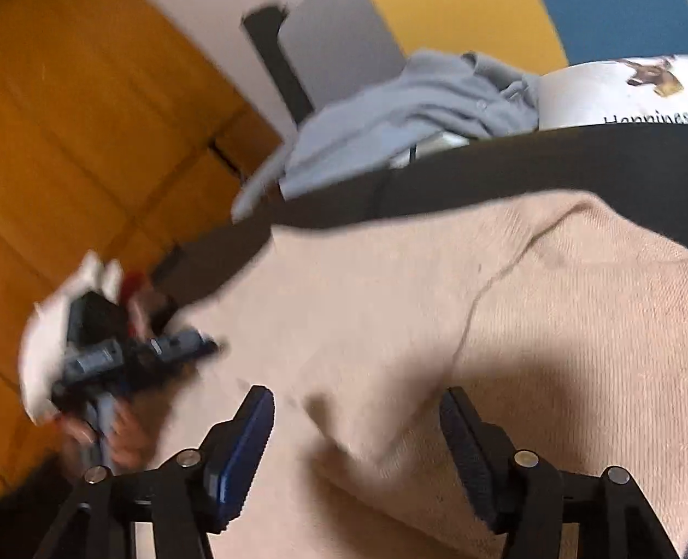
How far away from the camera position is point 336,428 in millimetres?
186

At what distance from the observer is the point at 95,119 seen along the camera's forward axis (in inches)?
35.10

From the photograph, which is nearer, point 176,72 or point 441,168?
point 441,168

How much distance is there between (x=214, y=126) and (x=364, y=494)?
57.73 inches

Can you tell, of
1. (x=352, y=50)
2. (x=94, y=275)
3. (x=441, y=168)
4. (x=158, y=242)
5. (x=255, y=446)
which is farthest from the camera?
(x=158, y=242)

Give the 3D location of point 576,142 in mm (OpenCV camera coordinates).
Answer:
(201, -124, 229)

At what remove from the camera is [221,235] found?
66.4 cm

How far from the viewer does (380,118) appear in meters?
0.65

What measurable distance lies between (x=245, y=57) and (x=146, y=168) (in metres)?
0.63

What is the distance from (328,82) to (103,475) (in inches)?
41.61

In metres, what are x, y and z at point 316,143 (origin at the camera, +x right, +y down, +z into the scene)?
(-0.069, -0.337, 0.797)

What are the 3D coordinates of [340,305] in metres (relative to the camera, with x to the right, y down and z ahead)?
(-0.003, 0.020, 0.258)

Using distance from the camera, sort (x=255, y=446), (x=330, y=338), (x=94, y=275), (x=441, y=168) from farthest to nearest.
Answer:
(x=94, y=275) → (x=441, y=168) → (x=330, y=338) → (x=255, y=446)

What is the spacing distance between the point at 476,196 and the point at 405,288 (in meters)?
0.11

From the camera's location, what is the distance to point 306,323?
0.27 m

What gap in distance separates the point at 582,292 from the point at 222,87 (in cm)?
158.7

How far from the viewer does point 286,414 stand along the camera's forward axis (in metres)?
0.22

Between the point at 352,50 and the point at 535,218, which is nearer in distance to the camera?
the point at 535,218

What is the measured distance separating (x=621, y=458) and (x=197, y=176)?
1406mm

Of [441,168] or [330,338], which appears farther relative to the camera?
[441,168]

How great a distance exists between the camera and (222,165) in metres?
1.29

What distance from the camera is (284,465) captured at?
0.640 ft

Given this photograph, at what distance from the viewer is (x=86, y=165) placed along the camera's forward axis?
0.89m
